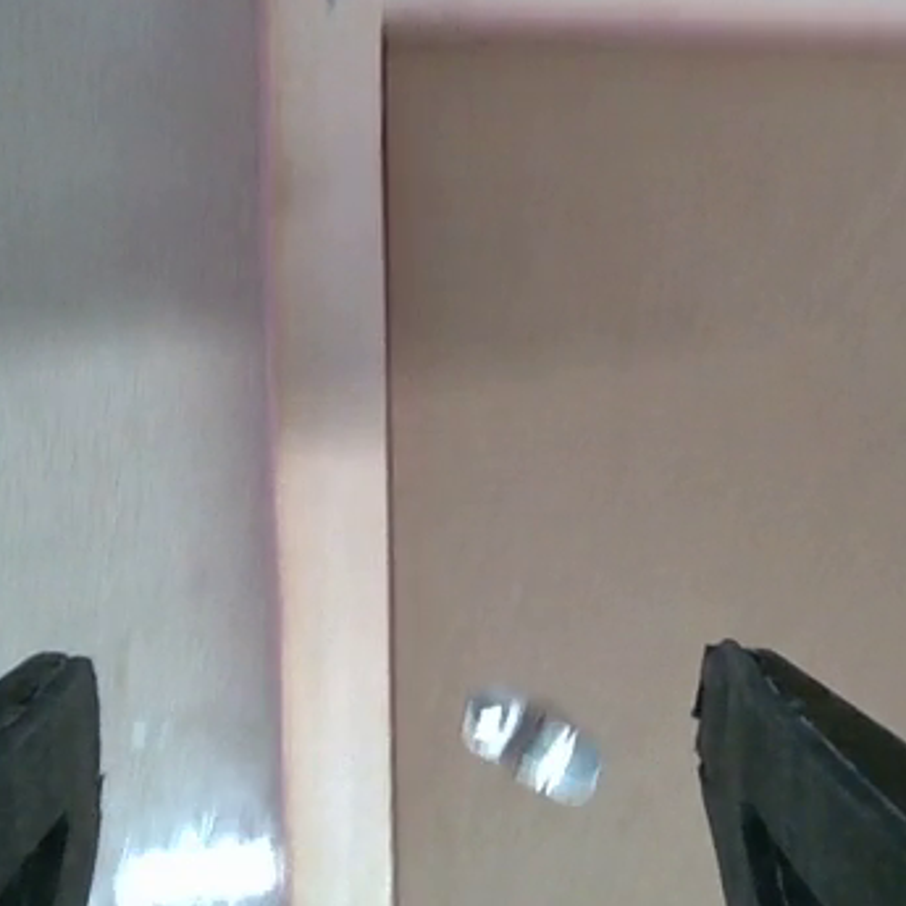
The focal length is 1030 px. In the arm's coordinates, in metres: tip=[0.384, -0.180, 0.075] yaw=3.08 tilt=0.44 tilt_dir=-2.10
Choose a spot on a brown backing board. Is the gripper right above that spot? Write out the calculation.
Brown backing board: pixel (773, 358)
Spot straight below the gripper: (331, 566)
Gap right in the picture: about 0.068 m
Gap up in the picture: about 0.027 m
Picture right, in the arm's axes = (cos(yaw), sin(yaw)) = (cos(3.08), sin(3.08)) = (-0.998, 0.062)
Picture up, in the arm's axes = (-sin(yaw), cos(yaw)) = (-0.062, -0.998)
Move = gap right * picture right + gap up * picture up = 0.068 * (-0.998, 0.062) + 0.027 * (-0.062, -0.998) = (-0.070, -0.023) m
Target = tip + move = (0.384, -0.180) + (-0.070, -0.023) = (0.314, -0.203) m
Distance to move = sqrt((-0.070)^2 + (-0.023)^2) = 0.074 m
Lined up (within 0.02 m)? 0.074 >= 0.02, so no
